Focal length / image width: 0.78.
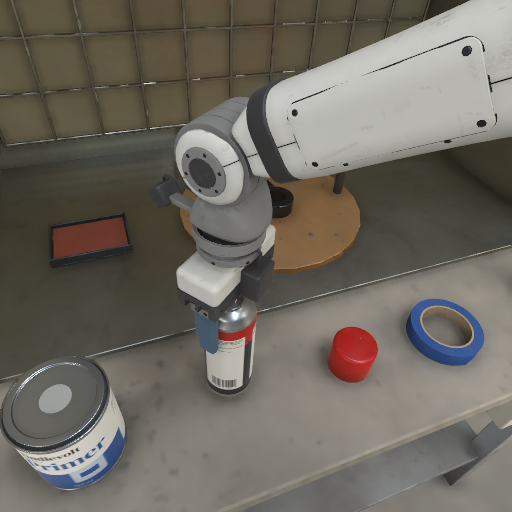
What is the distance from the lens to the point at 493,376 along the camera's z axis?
606mm

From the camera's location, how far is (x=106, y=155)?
977mm

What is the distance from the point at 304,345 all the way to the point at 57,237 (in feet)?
1.597

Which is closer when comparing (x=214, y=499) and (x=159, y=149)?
(x=214, y=499)

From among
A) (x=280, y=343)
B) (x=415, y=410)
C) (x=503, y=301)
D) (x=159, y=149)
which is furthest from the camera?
(x=159, y=149)

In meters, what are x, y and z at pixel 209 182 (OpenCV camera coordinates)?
(-0.035, -0.055, 0.302)

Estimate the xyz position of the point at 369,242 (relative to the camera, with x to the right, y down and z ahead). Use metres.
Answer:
(0.225, -0.027, 0.798)

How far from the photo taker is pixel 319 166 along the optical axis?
258 mm

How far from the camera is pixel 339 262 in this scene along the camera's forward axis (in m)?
0.753

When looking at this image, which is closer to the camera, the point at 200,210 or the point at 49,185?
the point at 200,210

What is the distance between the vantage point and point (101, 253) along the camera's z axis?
0.719 m

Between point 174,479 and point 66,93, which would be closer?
point 174,479

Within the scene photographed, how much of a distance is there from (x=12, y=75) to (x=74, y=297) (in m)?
0.462

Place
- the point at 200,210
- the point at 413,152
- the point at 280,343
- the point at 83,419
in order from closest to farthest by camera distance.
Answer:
1. the point at 413,152
2. the point at 200,210
3. the point at 83,419
4. the point at 280,343

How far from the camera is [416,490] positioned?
4.067ft

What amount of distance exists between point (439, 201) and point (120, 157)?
75.5cm

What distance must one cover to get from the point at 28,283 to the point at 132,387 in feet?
0.902

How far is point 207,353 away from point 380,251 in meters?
0.435

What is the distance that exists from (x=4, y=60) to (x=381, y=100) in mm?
813

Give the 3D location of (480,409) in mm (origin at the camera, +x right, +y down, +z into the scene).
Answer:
(321, 220, 577)

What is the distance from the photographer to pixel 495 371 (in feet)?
2.011

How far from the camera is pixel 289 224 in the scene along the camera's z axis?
2.641 ft

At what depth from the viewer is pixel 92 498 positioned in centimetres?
46.4
